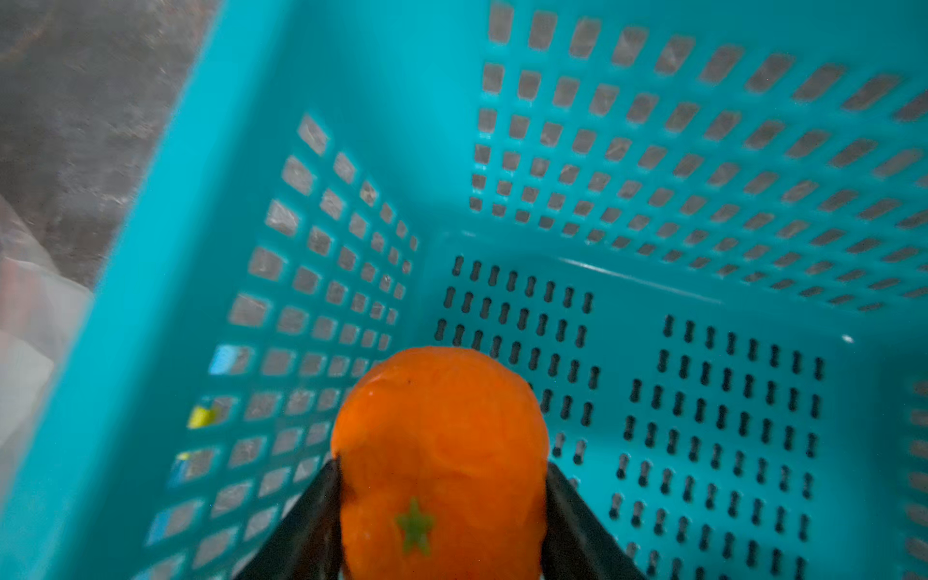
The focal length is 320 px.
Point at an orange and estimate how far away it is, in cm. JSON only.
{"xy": [440, 433], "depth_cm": 7.3}
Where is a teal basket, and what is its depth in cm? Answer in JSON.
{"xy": [681, 319], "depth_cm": 14.8}
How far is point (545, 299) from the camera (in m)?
0.155
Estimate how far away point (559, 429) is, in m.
0.143
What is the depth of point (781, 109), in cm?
7.5
